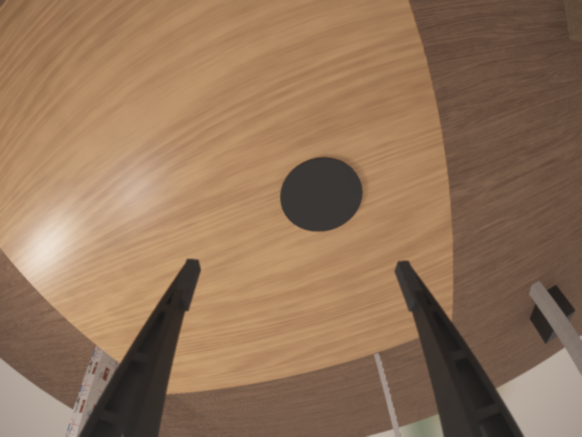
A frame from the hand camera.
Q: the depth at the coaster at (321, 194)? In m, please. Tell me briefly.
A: Approximately 0.320 meters.
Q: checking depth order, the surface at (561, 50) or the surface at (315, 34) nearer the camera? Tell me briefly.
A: It looks like the surface at (315, 34) is nearer.
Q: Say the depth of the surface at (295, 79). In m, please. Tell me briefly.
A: It's roughly 0.254 meters from the lens.
